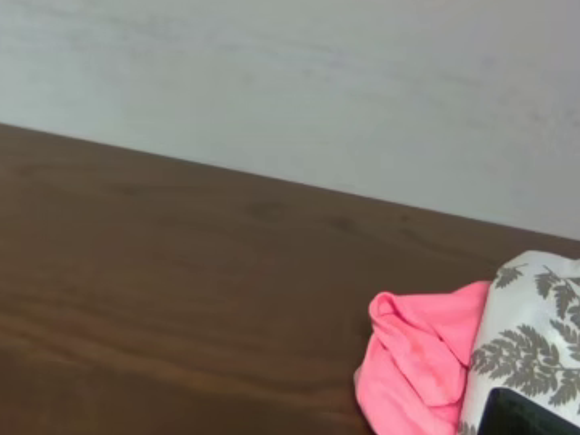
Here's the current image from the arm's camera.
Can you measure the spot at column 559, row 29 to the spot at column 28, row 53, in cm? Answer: 55.4 centimetres.
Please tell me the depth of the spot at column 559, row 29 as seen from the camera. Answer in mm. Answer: 556 millimetres.
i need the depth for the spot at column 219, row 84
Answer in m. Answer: 0.573 metres.
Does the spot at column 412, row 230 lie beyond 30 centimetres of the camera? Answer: Yes.
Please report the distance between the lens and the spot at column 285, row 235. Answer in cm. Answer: 51.2 centimetres.
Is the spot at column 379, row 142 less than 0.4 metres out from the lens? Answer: No.
